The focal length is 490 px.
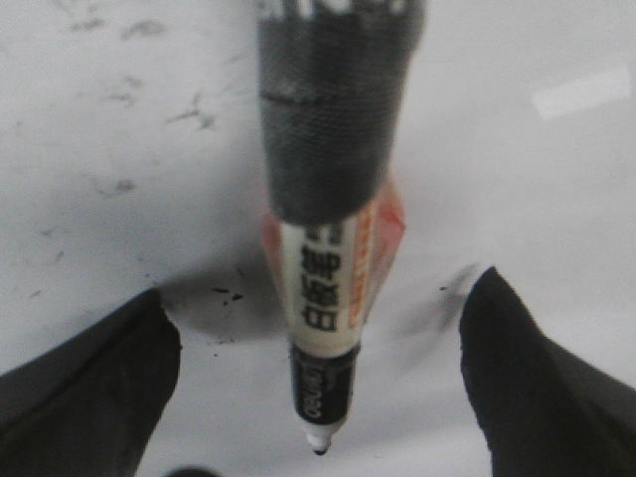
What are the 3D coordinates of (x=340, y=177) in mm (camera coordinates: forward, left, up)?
(64, -3, 5)

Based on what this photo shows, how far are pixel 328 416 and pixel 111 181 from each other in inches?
2.71

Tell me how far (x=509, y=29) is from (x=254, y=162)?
2.02 inches

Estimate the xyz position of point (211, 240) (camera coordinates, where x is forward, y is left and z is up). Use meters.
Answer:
(0.110, 0.024, -0.005)

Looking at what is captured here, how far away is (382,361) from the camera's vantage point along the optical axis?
0.484 feet

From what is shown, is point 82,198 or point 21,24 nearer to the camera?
point 21,24

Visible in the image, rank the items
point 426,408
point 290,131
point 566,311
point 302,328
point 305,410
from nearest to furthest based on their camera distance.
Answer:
point 290,131 < point 302,328 < point 305,410 < point 566,311 < point 426,408

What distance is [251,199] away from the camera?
0.337ft

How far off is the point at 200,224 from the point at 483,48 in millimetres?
66

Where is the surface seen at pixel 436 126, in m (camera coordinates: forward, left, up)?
(0.094, -0.023, 0.017)

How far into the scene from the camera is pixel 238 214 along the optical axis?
0.344 feet

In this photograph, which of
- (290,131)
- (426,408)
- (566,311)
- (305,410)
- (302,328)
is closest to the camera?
(290,131)

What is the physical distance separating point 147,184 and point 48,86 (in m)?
0.02

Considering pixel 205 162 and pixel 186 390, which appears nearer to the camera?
pixel 205 162

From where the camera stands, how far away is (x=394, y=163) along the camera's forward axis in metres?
0.10

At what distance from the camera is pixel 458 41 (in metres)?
0.08

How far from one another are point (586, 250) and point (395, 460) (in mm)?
122

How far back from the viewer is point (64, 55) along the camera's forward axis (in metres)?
0.08

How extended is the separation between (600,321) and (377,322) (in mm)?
65

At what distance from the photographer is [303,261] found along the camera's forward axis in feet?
0.25

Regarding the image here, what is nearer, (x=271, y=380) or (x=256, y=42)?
(x=256, y=42)

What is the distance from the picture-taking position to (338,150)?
0.201 ft

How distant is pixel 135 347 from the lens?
9.5cm
